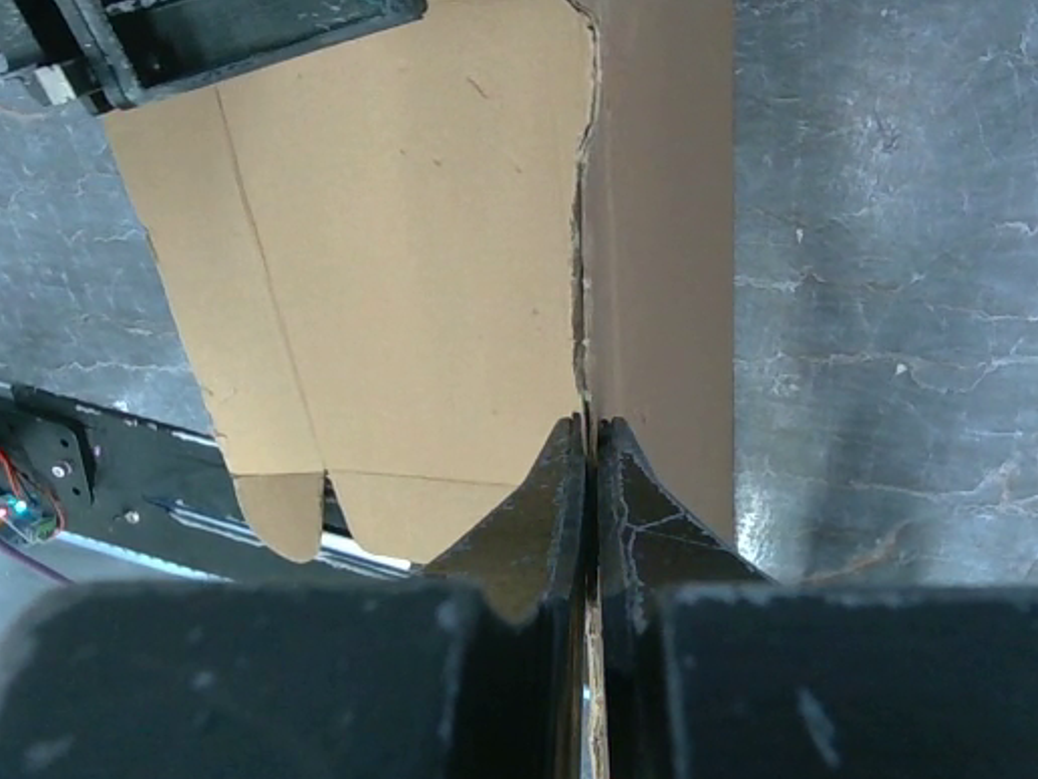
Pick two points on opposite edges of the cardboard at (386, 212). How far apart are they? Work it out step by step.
Actual size ≈ 29.1 cm
Edge pixels: (139, 212), (731, 212)
Apparent size = 731 − 139 = 592 px
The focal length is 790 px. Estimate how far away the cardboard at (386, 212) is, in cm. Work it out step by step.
Depth = focal length × actual size / apparent size = 790 × 29.1 / 592 = 38.8 cm
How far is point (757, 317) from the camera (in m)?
0.363
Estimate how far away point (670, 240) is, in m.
0.352
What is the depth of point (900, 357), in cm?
35.7
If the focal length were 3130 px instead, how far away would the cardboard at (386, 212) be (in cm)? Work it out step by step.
Depth = focal length × actual size / apparent size = 3130 × 29.1 / 592 = 153.9 cm
